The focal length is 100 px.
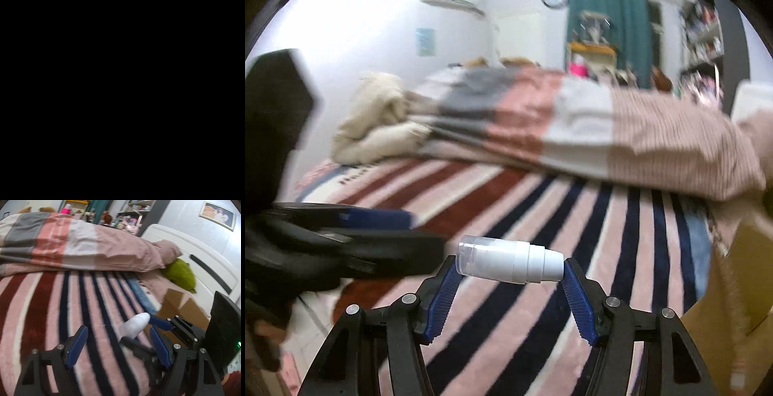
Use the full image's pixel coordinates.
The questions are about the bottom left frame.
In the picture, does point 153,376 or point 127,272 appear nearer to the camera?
point 153,376

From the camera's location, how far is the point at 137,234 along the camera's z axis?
51.64 inches

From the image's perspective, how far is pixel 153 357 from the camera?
94 millimetres

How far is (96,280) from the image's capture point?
18.63 inches

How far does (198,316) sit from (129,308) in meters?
0.284

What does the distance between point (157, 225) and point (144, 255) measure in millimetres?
1033

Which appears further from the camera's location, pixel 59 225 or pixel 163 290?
pixel 163 290

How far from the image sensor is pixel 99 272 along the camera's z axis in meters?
0.540

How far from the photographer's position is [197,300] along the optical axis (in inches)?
23.68

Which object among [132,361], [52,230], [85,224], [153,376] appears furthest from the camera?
[85,224]

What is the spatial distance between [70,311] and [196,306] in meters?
0.445

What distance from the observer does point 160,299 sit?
0.546m

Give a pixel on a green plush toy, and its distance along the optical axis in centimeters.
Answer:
[182,274], 64.2 centimeters

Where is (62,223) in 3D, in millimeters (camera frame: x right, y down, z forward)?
(-315, -412, 362)

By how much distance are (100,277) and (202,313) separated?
498 mm

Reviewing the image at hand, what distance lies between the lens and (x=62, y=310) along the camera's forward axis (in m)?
0.261

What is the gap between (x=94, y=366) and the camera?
18.7 cm

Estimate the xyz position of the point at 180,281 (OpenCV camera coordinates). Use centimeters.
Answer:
(46.7, -12.8, 67.0)
